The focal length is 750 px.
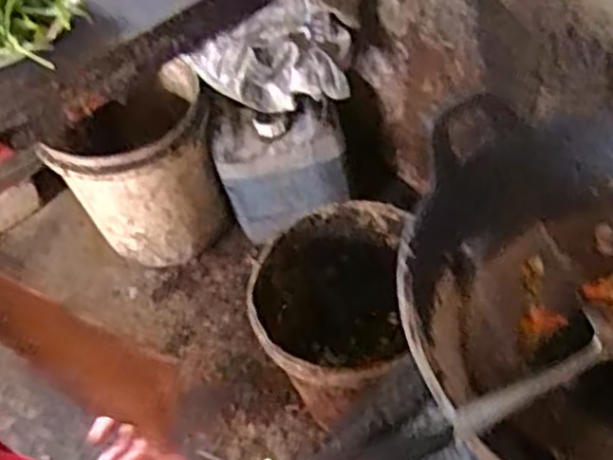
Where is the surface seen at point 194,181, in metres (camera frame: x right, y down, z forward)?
(-0.221, -0.099, 1.562)

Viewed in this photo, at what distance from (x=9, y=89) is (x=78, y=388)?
1.754 feet

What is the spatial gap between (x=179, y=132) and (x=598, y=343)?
3.346 feet

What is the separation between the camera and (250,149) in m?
1.535

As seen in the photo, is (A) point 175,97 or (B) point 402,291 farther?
(A) point 175,97

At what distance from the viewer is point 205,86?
5.012 feet

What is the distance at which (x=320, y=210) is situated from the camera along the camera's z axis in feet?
4.316

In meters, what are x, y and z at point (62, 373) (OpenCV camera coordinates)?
(-0.150, 0.089, 0.502)

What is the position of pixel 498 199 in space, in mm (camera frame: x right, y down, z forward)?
(231, -37, 876)

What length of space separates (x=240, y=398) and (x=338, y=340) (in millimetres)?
225

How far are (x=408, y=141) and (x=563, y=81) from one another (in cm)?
57.1

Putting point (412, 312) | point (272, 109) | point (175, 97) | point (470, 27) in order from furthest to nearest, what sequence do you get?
1. point (175, 97)
2. point (272, 109)
3. point (470, 27)
4. point (412, 312)

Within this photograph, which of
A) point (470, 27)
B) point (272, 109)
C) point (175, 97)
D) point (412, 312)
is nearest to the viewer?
point (412, 312)

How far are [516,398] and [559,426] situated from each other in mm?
135

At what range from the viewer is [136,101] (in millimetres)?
1783

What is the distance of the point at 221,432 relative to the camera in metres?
1.520

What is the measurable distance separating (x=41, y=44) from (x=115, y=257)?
0.924m

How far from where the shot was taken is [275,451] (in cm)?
148.1

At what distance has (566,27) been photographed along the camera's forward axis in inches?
42.13

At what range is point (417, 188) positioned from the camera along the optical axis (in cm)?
179.1

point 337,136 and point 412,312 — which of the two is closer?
point 412,312

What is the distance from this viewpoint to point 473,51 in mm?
1285

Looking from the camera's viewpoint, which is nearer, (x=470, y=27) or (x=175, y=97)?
(x=470, y=27)
